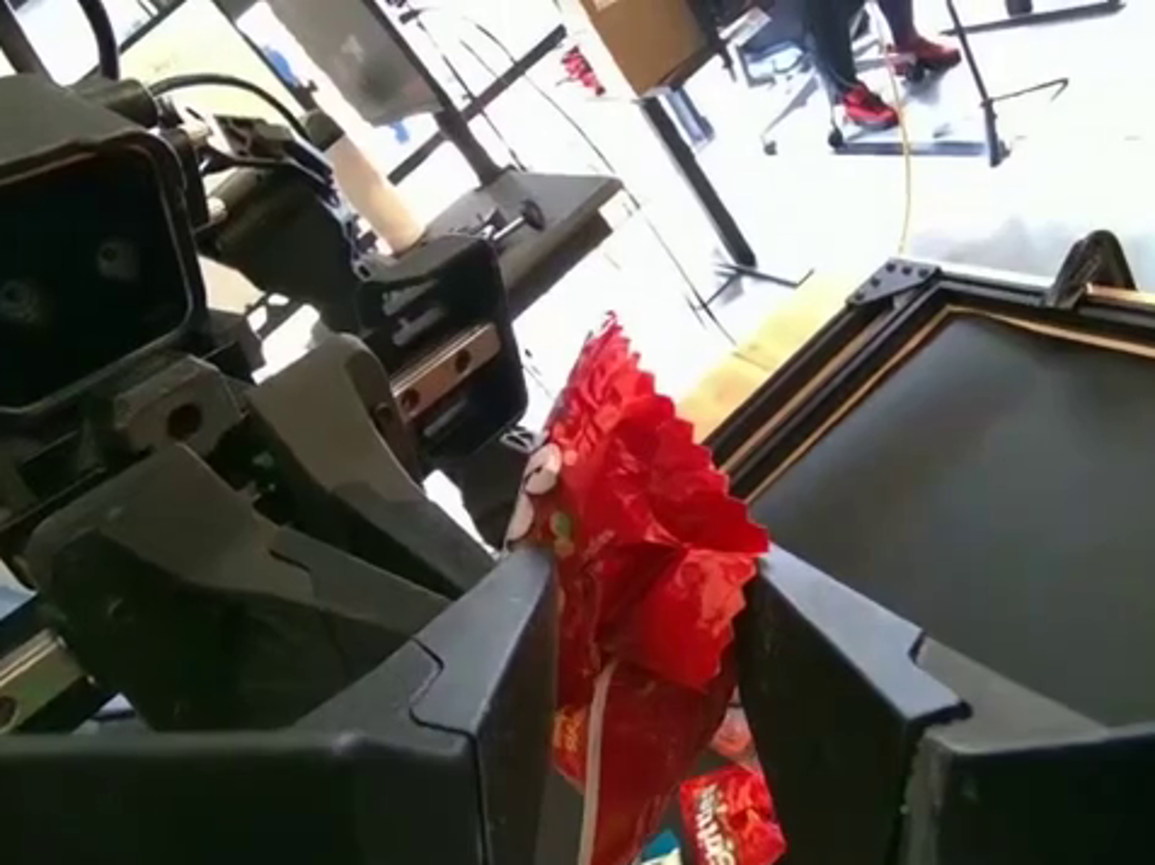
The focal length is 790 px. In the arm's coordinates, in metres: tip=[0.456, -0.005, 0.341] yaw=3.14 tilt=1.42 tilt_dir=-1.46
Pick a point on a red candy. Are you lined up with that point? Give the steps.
Red candy: at (625, 505)
Spot straight below the gripper: (655, 570)
Gap right in the image ≈ 0.003 m
Gap up in the image ≈ -0.001 m
Image right, in the arm's axes = (cos(yaw), sin(yaw)) = (cos(3.14), sin(3.14)) = (-1.000, 0.002)
Image up, in the arm's axes = (-sin(yaw), cos(yaw)) = (-0.002, -1.000)
Move = gap right · image right + gap up · image up = 0.003 · (-1.000, 0.002) + (-0.001) · (-0.002, -1.000) = (-0.003, 0.001) m
Goal = tip + move = (0.456, -0.005) + (-0.003, 0.001) = (0.453, -0.004) m
Length of the move = √((-0.003)² + 0.001²) = 0.003 m
Lined up (within 0.02 m)? 0.003 < 0.02, so yes
